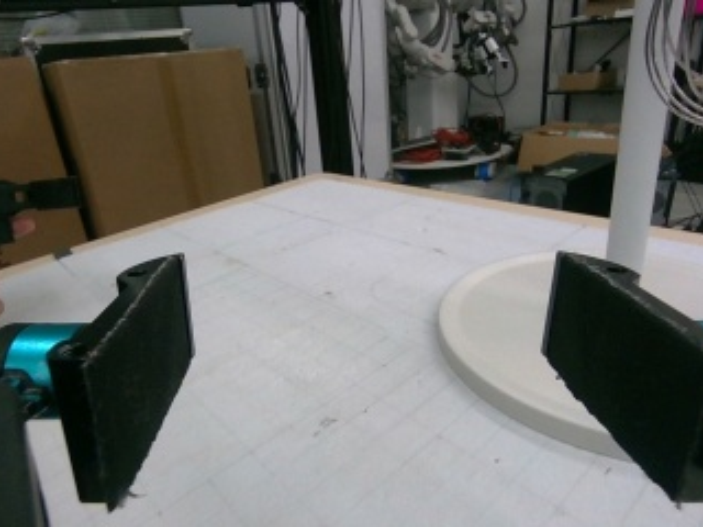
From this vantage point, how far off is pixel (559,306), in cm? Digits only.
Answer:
9.9
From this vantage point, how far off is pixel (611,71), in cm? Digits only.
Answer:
281.4
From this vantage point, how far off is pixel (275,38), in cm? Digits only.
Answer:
135.4
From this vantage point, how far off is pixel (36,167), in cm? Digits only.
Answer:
164.2
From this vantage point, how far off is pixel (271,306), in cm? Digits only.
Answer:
37.0
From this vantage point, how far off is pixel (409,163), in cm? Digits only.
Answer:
290.6
